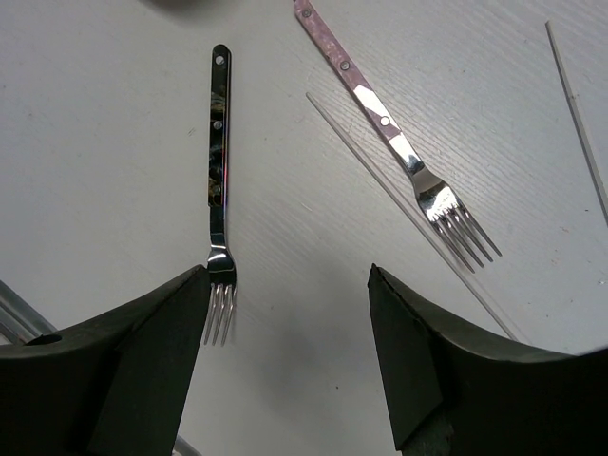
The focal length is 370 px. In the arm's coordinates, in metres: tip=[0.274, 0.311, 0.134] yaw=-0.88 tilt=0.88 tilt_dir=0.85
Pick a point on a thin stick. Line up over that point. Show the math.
Thin stick: at (571, 97)
Going straight down, the gripper lands at: (325, 254)
Offset right in the picture ≈ 0.154 m
Offset up in the picture ≈ 0.102 m
Picture right, in the arm's axes = (cos(yaw), sin(yaw)) = (cos(-0.88), sin(-0.88)) = (0.637, -0.771)
Picture up, in the arm's axes = (-sin(yaw), cos(yaw)) = (0.771, 0.637)
Move = offset right × picture right + offset up × picture up = 0.154 × (0.637, -0.771) + 0.102 × (0.771, 0.637) = (0.177, -0.054) m
Goal = tip + move = (0.274, 0.311) + (0.177, -0.054) = (0.451, 0.257) m
Distance to move = √(0.177² + (-0.054)²) = 0.185 m
Already lined up (within 0.02 m)? 0.185 ≥ 0.02, so no
